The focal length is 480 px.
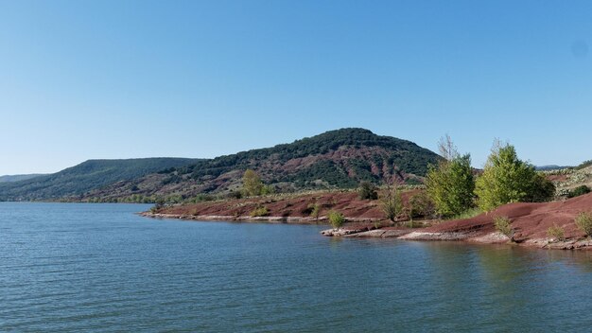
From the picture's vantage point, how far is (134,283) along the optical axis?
117 feet

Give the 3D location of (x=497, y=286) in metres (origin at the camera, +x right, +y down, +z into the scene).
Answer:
(13.51, 8.00, 31.95)

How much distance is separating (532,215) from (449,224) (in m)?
10.2

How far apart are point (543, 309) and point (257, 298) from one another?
53.4 ft

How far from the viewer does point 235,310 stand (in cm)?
2709

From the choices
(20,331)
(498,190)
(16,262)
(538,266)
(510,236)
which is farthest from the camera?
(498,190)

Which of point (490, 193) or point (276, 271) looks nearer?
point (276, 271)

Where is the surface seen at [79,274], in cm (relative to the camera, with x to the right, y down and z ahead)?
(-1794, 899, 3966)

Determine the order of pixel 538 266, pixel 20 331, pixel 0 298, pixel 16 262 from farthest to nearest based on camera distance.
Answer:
pixel 16 262 → pixel 538 266 → pixel 0 298 → pixel 20 331

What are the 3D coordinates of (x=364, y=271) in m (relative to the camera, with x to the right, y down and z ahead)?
(5.64, 8.59, 39.25)

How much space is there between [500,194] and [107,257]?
53.2 meters

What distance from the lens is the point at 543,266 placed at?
38906mm

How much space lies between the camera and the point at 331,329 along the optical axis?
2336cm

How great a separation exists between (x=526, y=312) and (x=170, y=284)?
77.4ft

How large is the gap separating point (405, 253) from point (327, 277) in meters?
15.8

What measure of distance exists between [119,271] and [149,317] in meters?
17.3

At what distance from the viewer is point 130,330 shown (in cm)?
2372

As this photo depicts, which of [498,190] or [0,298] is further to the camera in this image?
[498,190]

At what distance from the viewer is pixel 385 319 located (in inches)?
983

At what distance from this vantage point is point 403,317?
992 inches

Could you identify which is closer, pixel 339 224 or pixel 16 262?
pixel 16 262

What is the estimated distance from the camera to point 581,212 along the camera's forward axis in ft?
169

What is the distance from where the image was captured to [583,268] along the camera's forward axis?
37.3 metres
